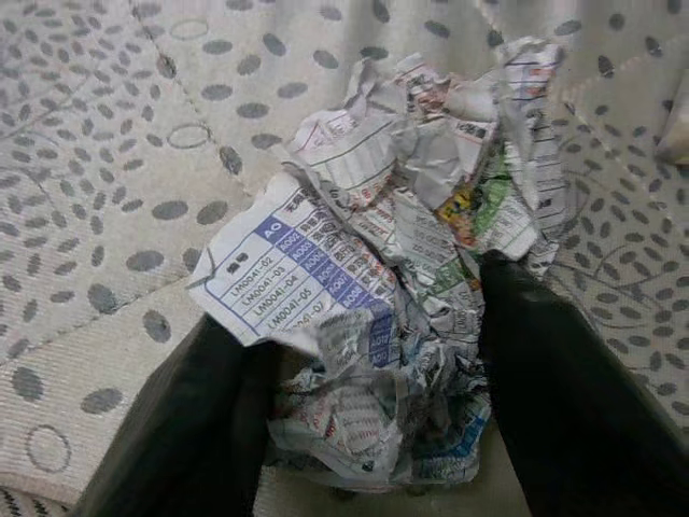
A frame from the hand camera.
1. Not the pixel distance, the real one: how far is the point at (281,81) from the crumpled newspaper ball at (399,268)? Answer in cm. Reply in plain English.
Around 7.1 cm.
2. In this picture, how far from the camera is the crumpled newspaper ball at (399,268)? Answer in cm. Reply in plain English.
Its depth is about 8.3 cm.
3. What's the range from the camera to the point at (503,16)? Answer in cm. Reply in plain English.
That's 14.0 cm.
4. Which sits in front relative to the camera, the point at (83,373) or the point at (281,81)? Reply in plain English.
Closer: the point at (83,373)
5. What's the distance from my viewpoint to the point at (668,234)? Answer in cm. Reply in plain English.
The point at (668,234) sits about 12.0 cm away.
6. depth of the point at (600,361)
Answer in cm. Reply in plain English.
Looks like 6.2 cm.
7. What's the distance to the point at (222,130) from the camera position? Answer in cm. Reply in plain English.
Its depth is about 11.7 cm.
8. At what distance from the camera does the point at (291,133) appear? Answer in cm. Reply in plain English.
Somewhere near 11.7 cm.
